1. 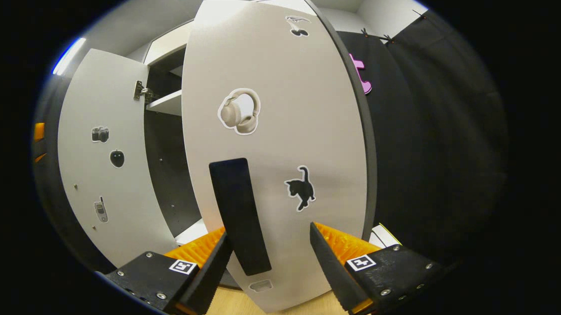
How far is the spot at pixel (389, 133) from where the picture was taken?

approx. 623mm

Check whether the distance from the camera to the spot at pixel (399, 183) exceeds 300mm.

yes

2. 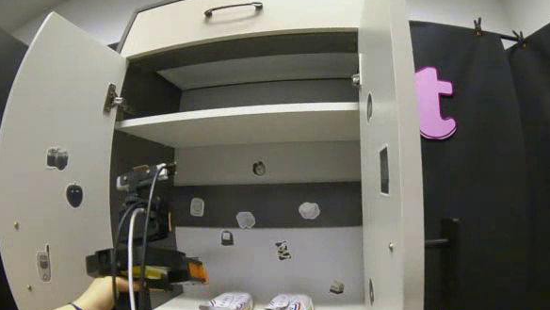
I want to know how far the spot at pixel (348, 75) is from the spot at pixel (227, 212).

approx. 492mm

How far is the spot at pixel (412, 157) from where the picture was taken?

approx. 174mm

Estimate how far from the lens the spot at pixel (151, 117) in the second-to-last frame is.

approx. 329mm

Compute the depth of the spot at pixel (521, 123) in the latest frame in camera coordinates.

approx. 768mm

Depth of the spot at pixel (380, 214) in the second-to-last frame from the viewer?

approx. 646mm

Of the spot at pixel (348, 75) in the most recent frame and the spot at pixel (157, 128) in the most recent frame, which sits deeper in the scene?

the spot at pixel (348, 75) in the most recent frame

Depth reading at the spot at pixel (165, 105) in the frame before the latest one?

approx. 328mm

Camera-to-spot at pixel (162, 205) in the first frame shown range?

approx. 337mm

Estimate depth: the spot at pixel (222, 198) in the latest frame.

approx. 763mm

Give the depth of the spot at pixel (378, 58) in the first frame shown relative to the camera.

approx. 601mm

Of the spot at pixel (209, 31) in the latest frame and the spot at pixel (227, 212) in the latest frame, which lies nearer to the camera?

the spot at pixel (209, 31) in the latest frame

